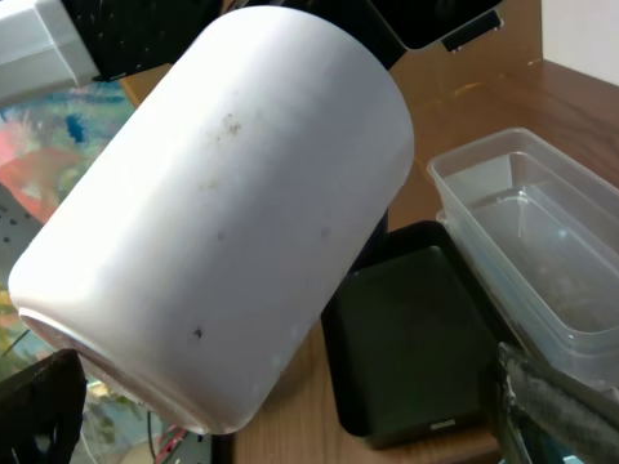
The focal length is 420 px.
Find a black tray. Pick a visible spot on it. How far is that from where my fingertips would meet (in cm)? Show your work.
Where the fingertips would meet: pixel (275, 383), depth ≈ 9.5 cm
Black tray: pixel (415, 329), depth ≈ 49.0 cm
Forward = object depth − fingertip depth = 49.0 − 9.5 = 39.5 cm
Right of the fingertips ≈ 16.4 cm
Down from the fingertips ≈ 8.2 cm
Straight-line distance = √(forward² + right² + down²) = √(39.5² + 16.4² + 8.2²) = 43.5 cm
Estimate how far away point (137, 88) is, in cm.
79.2
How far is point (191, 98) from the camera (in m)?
0.124
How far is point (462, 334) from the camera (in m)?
0.462
